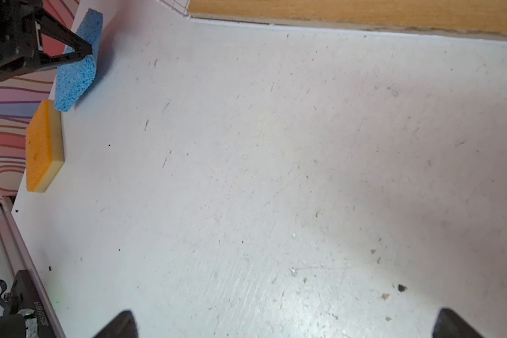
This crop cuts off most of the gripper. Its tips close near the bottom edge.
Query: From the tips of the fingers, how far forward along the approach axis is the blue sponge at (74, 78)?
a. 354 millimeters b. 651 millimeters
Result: a
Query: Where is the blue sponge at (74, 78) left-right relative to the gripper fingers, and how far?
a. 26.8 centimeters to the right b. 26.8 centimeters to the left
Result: b
